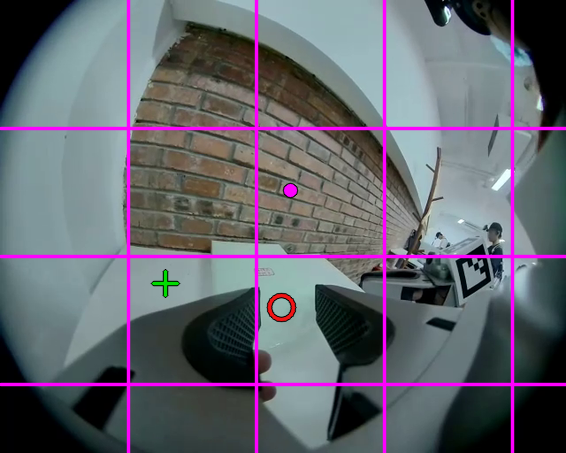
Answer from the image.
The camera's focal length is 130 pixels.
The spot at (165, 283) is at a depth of 9.1 inches.
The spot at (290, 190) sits 18.5 inches from the camera.
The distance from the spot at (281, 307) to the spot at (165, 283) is 10.5 inches.
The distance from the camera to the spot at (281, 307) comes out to 9.2 inches.
